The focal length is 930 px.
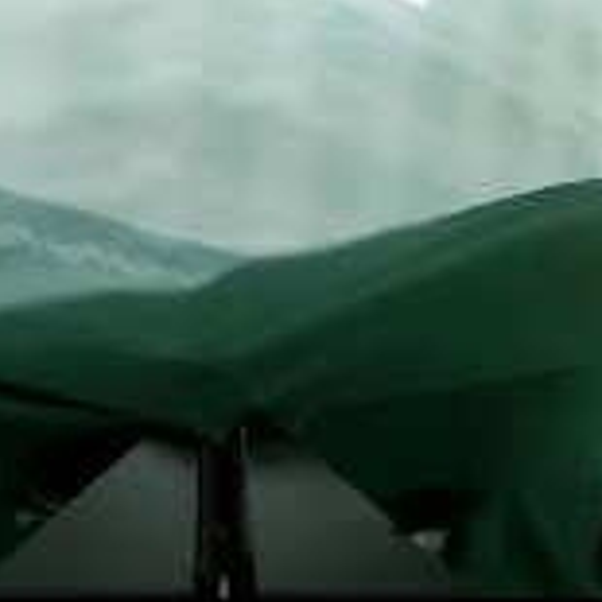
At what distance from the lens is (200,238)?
45.8 cm

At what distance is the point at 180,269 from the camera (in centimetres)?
44.9

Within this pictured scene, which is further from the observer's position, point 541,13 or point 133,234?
point 541,13

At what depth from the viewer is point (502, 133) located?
2.056ft

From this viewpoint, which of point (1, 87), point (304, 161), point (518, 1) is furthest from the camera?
point (518, 1)

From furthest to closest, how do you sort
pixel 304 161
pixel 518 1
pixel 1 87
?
pixel 518 1 > pixel 304 161 > pixel 1 87

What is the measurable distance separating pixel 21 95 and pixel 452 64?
30.0 centimetres

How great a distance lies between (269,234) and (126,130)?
3.81 inches

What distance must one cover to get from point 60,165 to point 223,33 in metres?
0.123

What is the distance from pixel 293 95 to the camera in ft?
1.659

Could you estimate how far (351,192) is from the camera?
1.738ft

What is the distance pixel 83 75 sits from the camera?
0.421 m

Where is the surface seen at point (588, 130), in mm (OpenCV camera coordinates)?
(209, -125, 695)

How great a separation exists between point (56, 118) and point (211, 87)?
9.1cm

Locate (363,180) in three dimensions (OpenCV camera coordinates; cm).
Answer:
(3.5, -6.9, 53.7)

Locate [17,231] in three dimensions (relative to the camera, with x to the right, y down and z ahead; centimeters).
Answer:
(-12.2, -3.0, 39.4)

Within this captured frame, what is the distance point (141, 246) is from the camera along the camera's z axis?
436 mm

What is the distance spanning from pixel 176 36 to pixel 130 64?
0.033 meters

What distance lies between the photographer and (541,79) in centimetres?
66.0

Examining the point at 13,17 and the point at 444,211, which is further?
the point at 444,211

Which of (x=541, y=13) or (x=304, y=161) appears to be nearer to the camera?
(x=304, y=161)

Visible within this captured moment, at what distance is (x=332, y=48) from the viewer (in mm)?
528

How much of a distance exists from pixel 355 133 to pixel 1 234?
8.88 inches
